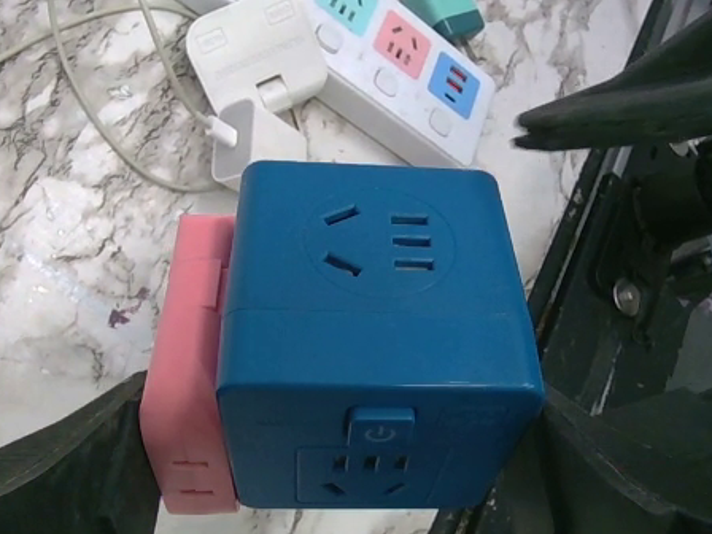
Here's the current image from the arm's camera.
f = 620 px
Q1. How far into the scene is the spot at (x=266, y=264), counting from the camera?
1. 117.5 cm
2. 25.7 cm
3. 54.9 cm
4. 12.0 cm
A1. 4. 12.0 cm

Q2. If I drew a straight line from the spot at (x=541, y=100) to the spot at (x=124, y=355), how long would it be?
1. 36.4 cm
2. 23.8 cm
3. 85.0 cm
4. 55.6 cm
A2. 1. 36.4 cm

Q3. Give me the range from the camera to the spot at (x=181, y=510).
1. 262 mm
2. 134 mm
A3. 2. 134 mm

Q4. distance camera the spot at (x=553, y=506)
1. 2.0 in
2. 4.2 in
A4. 2. 4.2 in

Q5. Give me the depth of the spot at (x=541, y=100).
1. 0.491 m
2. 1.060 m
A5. 1. 0.491 m

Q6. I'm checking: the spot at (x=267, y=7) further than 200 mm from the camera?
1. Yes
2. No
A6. 1. Yes

